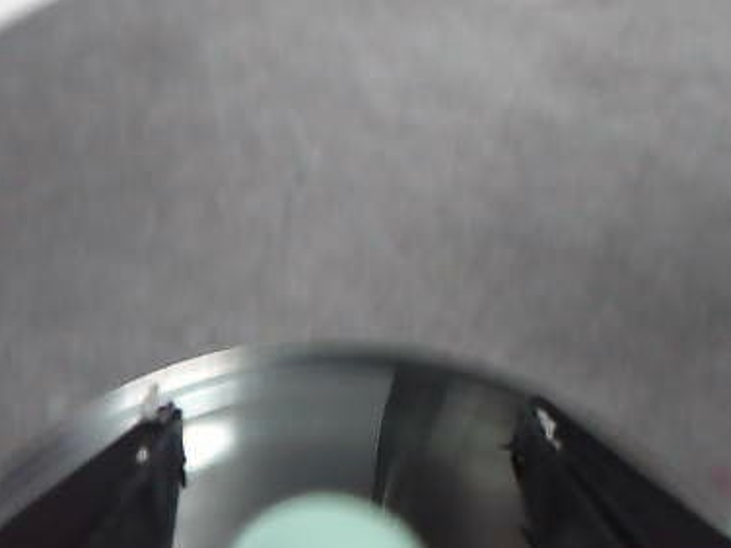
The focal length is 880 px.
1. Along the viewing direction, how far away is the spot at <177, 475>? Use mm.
120 mm
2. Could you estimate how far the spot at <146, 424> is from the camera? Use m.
0.112 m
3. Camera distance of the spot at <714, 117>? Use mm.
542 mm
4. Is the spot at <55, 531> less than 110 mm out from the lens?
yes
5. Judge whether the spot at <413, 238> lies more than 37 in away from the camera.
no
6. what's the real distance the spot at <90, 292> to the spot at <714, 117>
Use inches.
15.0 in
